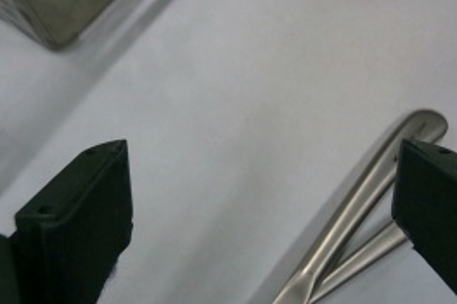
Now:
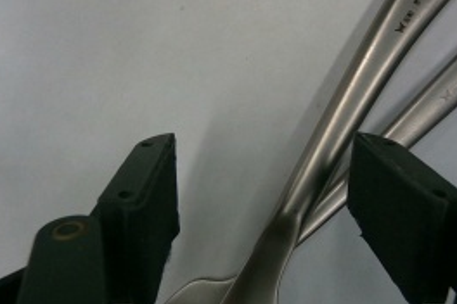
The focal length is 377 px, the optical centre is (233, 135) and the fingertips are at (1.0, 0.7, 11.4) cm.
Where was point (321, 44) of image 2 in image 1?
[338, 161]
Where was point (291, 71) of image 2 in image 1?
[316, 175]
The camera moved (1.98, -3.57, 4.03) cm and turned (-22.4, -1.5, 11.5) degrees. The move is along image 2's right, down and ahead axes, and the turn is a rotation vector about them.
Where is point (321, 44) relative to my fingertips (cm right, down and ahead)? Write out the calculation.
Same point in image 1: (338, 161)
Lens distortion: small
With the camera's turn undone = (338, 161) rotated by (22.4, 1.5, -11.5) degrees = (344, -15)
Disparity in y = -15 - 44 = -59 px
Pixels from centre = -15 - 135 = -150 px
Depth = (focal length * move down - pixels from centre * move ahead) / disparity = (377 * (-3.57) - (-150) * 4.03) / (-59) = (-1345.89 - (-604.5)) / (-59) = -741.39 / (-59) = 12.6 cm
Right of the camera = (x - centre x) * depth / focal length = (321 - 233) * 12.6 / 377 = 2.9 cm
Down from the camera = (y - centre y) * depth / focal length = (44 - 135) * 12.6 / 377 = -3.0 cm
Offset = (right, down, depth) - fingertips = (2.9, -3.0, 12.6) - (1.0, 0.7, 11.4) = (1.9, -3.7, 1.2) cm
If I closed now, would that point be between the fingertips? no
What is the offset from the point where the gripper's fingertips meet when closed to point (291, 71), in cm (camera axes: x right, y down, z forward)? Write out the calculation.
Same point in image 1: (316, 175)
Lens distortion: small
With the camera's turn undone = (316, 175) rotated by (22.4, 1.5, -11.5) degrees = (322, 5)
Disparity in y = 5 - 71 = -66 px
Pixels from centre = 5 - 135 = -130 px
Depth = (focal length * move down - pixels from centre * move ahead) / disparity = (377 * (-3.57) - (-130) * 4.03) / (-66) = (-1345.89 - (-523.9)) / (-66) = -821.99 / (-66) = 12.5 cm
Right of the camera = (x - centre x) * depth / focal length = (291 - 233) * 12.5 / 377 = 1.9 cm
Down from the camera = (y - centre y) * depth / focal length = (71 - 135) * 12.5 / 377 = -2.1 cm
Offset = (right, down, depth) - fingertips = (1.9, -2.1, 12.5) - (1.0, 0.7, 11.4) = (0.9, -2.8, 1.1) cm
If I closed now, would that point be between the fingertips? no
